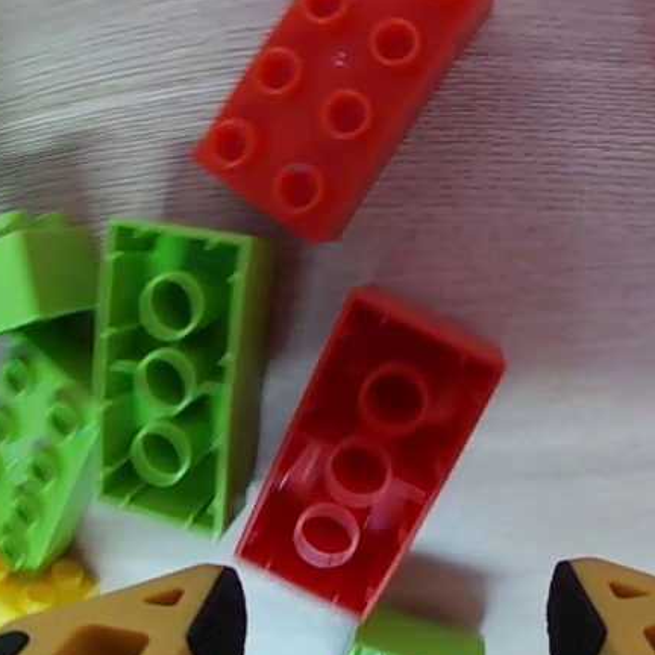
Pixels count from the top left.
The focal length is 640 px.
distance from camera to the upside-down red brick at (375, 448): 4.7 inches.
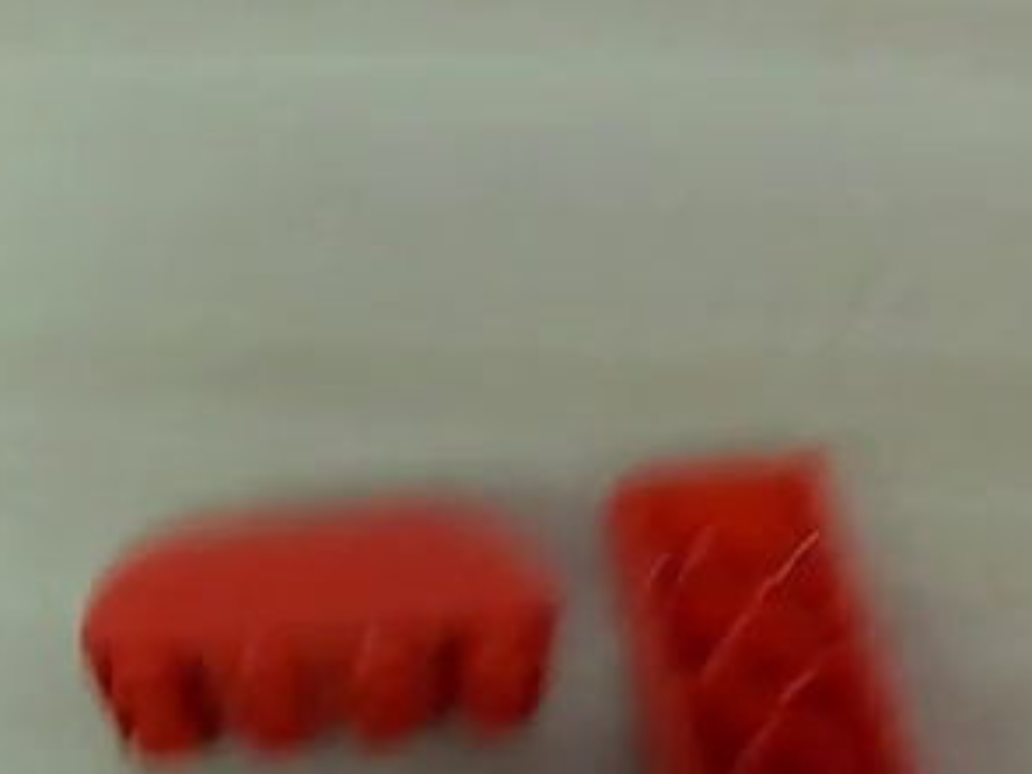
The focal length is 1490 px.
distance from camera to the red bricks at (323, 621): 7.3 inches.
